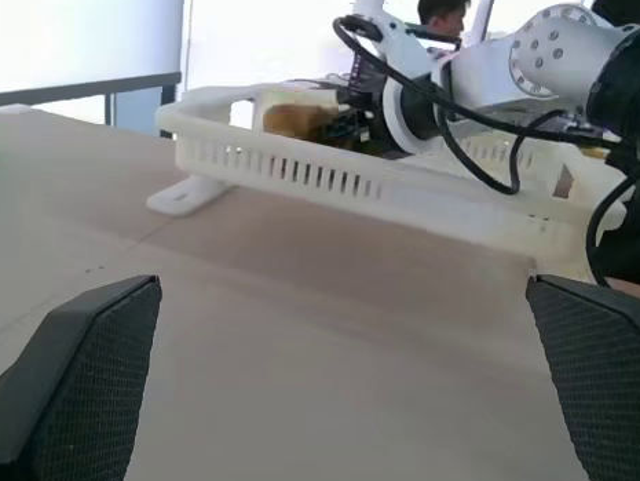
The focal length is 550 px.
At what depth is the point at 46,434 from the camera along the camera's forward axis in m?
0.06

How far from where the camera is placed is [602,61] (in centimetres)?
31.4

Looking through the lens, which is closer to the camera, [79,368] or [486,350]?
[79,368]

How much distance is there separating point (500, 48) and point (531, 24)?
0.079 ft

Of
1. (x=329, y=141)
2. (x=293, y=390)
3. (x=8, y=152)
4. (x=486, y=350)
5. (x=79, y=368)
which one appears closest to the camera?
(x=79, y=368)

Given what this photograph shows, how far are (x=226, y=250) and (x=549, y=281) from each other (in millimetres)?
356

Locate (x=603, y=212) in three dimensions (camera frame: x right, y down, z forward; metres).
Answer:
(0.171, -0.017, 0.334)

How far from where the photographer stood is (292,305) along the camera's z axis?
1.218ft

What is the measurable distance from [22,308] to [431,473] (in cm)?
25.0

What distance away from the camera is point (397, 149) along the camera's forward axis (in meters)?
0.43

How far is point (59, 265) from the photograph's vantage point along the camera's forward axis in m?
0.37

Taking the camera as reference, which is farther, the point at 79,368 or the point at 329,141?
the point at 329,141

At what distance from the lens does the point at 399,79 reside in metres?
0.38

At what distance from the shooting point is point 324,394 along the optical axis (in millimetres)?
290

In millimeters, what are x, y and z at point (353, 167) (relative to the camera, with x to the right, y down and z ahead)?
(22, -49, 371)

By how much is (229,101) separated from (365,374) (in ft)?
1.10

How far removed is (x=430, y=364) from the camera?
0.33 m

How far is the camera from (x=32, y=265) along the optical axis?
365 millimetres

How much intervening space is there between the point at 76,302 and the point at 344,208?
1.062ft

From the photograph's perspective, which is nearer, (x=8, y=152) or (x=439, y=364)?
(x=439, y=364)

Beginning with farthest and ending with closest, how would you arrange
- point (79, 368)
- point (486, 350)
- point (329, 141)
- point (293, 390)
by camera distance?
point (329, 141) → point (486, 350) → point (293, 390) → point (79, 368)

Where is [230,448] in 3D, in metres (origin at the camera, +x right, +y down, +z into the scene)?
(-0.041, 0.096, 0.246)
